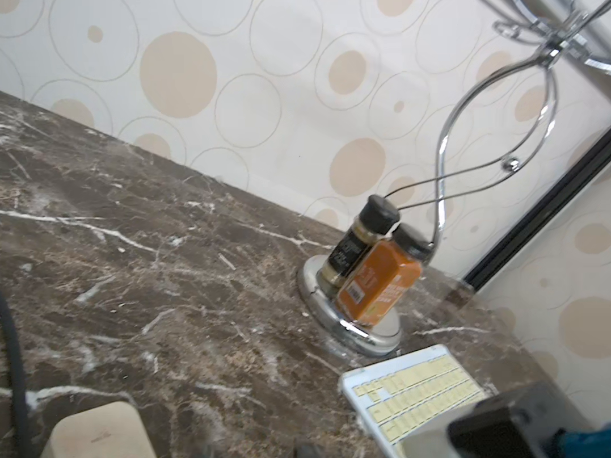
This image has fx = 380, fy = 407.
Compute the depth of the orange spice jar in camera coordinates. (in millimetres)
386 mm

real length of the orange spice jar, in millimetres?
111 mm

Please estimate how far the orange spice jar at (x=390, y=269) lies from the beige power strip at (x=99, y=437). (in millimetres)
298 mm

